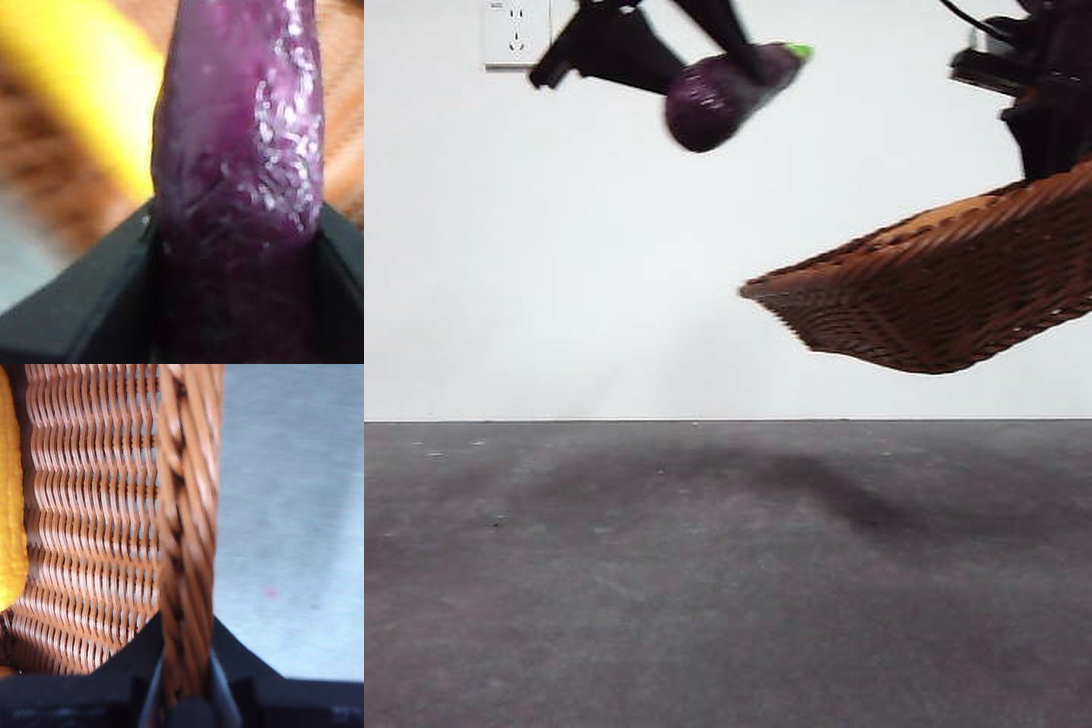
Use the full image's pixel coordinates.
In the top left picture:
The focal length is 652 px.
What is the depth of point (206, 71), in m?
0.097
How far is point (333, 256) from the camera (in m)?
0.091
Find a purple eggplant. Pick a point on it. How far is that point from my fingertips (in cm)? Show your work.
Where the fingertips would meet: pixel (233, 218), depth ≈ 13.3 cm
Purple eggplant: pixel (245, 131), depth ≈ 9.4 cm
Ahead = object depth - fingertip depth = 9.4 - 13.3 = -3.9 cm
Right of the fingertips ≈ 0.2 cm
Down from the fingertips ≈ -2.0 cm
Straight-line distance = √(ahead² + right² + down²) = √((-3.9)² + 0.2² + (-2.0)²) = 4.4 cm
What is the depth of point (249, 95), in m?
0.094
